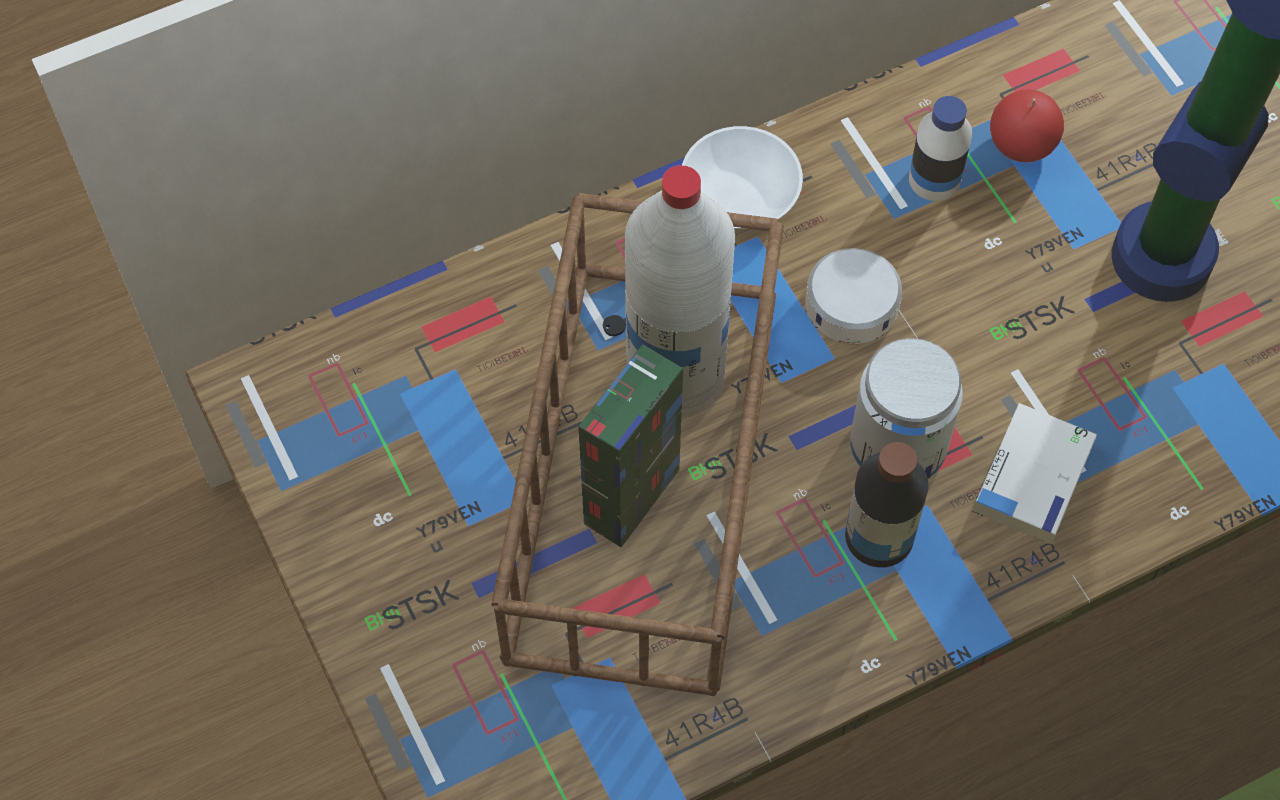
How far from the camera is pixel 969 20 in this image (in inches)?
100.56

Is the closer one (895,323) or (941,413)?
(941,413)

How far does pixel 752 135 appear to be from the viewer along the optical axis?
2004 millimetres

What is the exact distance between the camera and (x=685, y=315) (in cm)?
172.9

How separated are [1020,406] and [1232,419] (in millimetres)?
192

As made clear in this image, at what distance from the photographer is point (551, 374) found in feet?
5.807

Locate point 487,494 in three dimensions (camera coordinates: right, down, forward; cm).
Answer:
(-13.2, 8.2, 185.6)

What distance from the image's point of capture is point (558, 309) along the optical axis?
1793 mm

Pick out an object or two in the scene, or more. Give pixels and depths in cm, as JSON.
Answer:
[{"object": "box", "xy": [1034, 473], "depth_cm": 184.0}, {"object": "jar", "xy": [908, 402], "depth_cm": 175.9}]

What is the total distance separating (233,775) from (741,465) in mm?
981

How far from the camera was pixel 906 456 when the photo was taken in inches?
67.13

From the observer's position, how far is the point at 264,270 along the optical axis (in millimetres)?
2282

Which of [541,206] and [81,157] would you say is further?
[541,206]

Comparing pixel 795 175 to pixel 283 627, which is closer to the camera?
pixel 795 175

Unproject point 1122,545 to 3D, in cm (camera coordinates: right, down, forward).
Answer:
(41.4, 12.5, 183.3)

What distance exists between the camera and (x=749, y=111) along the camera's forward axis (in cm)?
248.6

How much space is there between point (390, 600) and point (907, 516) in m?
0.441

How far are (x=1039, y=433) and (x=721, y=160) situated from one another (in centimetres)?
40.1
